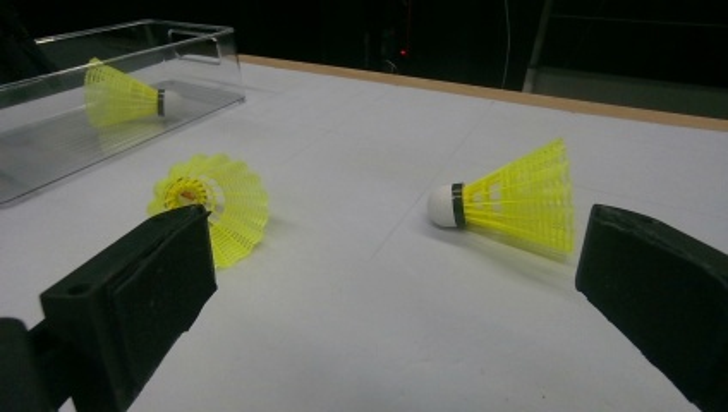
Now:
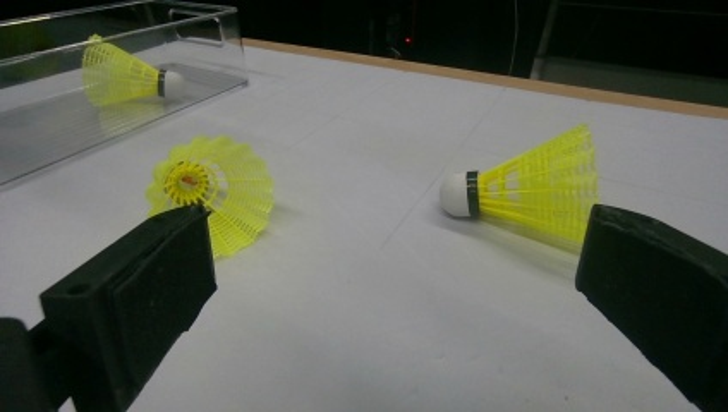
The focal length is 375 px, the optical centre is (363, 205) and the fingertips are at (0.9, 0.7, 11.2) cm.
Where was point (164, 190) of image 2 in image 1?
[164, 205]
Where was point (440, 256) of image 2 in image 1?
[428, 265]
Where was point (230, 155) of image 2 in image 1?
[227, 171]
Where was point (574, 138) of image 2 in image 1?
[550, 151]
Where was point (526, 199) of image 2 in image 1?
[508, 210]
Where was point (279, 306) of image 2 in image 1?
[274, 314]
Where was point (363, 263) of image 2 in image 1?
[354, 273]
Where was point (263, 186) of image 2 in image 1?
[258, 200]
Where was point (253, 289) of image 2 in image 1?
[249, 298]
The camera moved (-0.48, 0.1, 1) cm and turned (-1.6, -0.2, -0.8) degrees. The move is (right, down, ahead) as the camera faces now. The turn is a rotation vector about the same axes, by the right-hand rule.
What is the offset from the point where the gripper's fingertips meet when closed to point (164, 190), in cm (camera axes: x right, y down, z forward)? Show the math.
In image 1: (164, 205)
Lens distortion: small
With the camera's turn undone = (164, 205) rotated by (1.6, 0.2, 0.8) degrees = (166, 192)
Parallax in x = 166 - 164 = 2 px, too small to triangulate
Depth ~ 20.6 cm
Right of the camera = (x - centre x) * depth / focal length = (164 - 363) * 20.6 / 375 = -10.9 cm
Down from the camera = (y - centre y) * depth / focal length = (190 - 205) * 20.6 / 375 = -0.8 cm
From the fingertips = (right, down, depth) - fingertips = (-10.9, -0.8, 20.6) - (0.9, 0.7, 11.2) = (-11.8, -1.5, 9.4) cm
Between the fingers? no
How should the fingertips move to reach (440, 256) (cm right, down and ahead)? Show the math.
In image 1: (428, 265)
Lens distortion: small
With the camera's turn undone = (428, 265) rotated by (1.6, 0.2, 0.8) degrees = (428, 255)
Parallax in x = 428 - 440 = -12 px
Pixels from centre = 428 - 363 = 65 px
Depth = (focal length * move right - pixels from centre * move ahead) / parallax = (375 * (-0.48) - 65 * 1) / (-12) = (-180 - 65) / (-12) = -245 / (-12) = 20.4 cm
Right of the camera = (x - centre x) * depth / focal length = (440 - 363) * 20.4 / 375 = 4.2 cm
Down from the camera = (y - centre y) * depth / focal length = (256 - 205) * 20.4 / 375 = 2.8 cm
From the fingertips = (right, down, depth) - fingertips = (4.2, 2.8, 20.4) - (0.9, 0.7, 11.2) = (3.3, 2.1, 9.2) cm
Between the fingers? no
